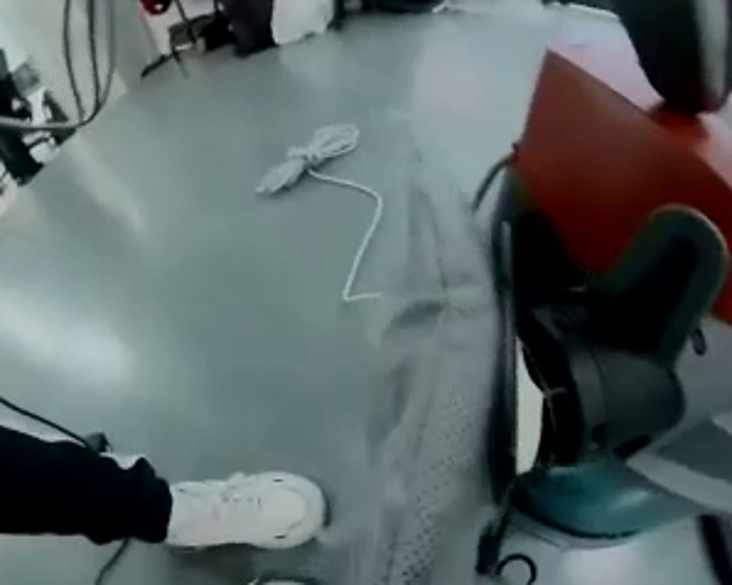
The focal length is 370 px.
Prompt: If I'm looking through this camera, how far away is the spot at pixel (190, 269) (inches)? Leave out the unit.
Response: 31.3

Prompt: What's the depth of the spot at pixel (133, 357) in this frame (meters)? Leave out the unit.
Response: 0.671

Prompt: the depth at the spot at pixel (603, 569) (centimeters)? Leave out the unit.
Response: 34.0

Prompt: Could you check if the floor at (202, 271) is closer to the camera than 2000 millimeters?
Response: yes

